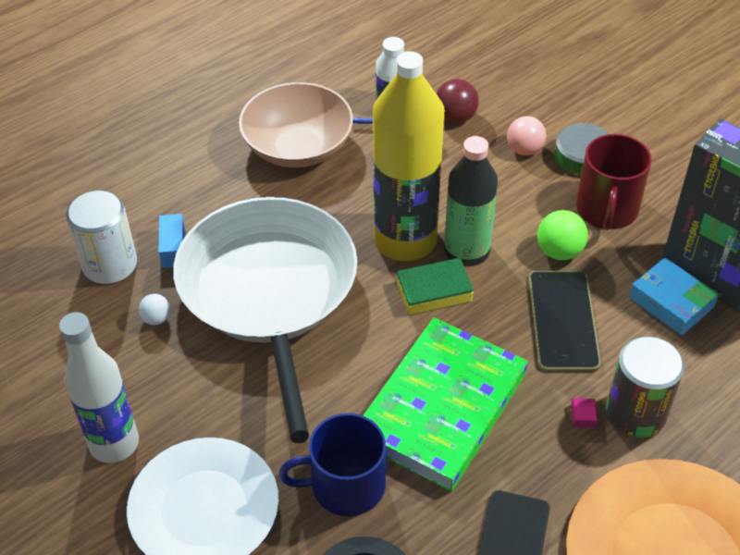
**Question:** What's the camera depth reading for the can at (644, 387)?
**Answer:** 1.28 meters

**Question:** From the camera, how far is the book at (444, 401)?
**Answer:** 1.37 meters

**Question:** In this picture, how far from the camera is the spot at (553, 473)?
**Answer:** 1.33 meters

